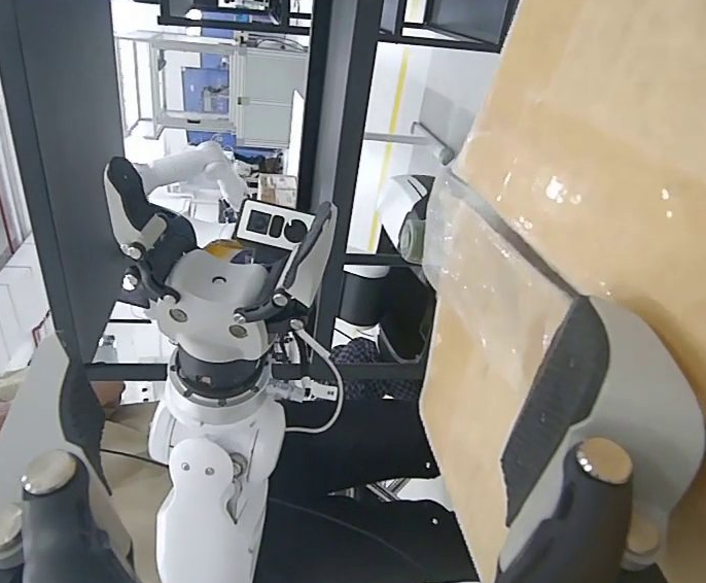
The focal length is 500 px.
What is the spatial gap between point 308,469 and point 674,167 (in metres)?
0.726

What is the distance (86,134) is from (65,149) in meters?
0.077

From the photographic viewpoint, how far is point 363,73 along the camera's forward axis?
50.6cm

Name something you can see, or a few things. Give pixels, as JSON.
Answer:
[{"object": "clear tape", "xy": [514, 261]}]

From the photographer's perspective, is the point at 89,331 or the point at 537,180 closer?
the point at 537,180

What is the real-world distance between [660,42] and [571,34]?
28mm

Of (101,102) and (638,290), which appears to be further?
(101,102)

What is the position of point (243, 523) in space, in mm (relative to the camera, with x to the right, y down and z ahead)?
(-82, 176, 374)

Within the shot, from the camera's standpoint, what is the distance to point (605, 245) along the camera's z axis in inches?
4.88

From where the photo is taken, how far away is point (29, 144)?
19.40 inches

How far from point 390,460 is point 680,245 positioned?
2.399ft

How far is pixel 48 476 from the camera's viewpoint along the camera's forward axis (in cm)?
7.5

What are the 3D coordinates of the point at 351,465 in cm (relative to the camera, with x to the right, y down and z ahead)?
(-0.3, 27.1, 76.7)

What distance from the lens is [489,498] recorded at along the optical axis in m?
0.180

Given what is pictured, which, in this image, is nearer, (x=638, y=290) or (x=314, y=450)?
(x=638, y=290)

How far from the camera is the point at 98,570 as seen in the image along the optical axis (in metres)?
0.066

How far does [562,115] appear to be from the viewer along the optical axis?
13.5 cm

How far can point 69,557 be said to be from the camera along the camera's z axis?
0.218 feet
